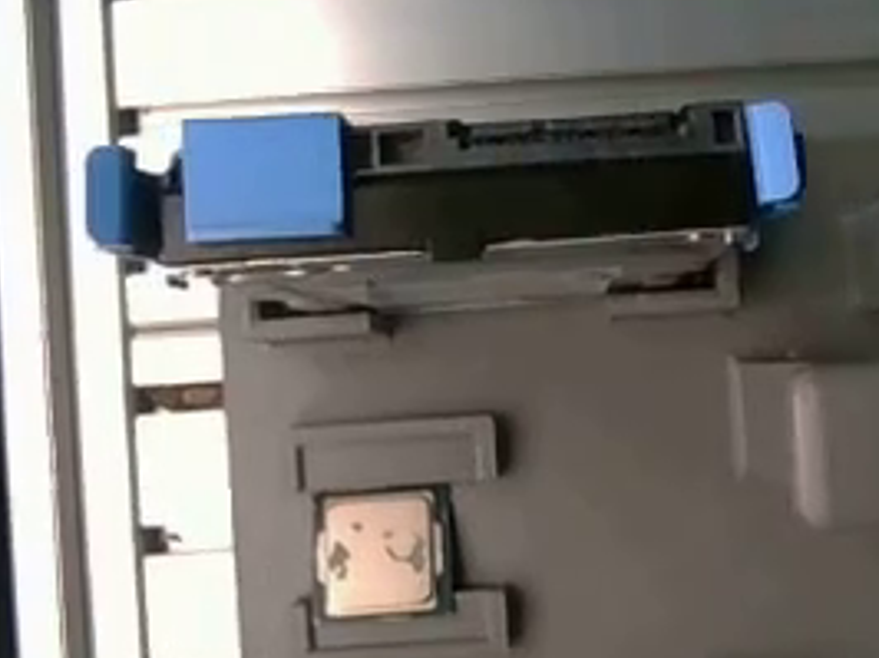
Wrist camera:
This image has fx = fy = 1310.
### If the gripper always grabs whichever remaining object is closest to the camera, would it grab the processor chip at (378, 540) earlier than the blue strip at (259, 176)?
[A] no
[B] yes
A

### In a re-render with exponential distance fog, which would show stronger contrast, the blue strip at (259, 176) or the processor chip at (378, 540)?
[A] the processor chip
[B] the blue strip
B

